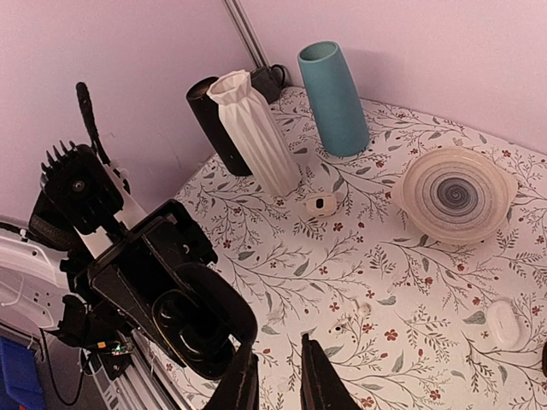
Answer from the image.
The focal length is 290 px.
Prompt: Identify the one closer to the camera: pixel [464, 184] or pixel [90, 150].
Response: pixel [90, 150]

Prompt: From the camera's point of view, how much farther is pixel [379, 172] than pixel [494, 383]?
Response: 26.2 cm

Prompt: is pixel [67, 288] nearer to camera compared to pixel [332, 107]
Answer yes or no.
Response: yes

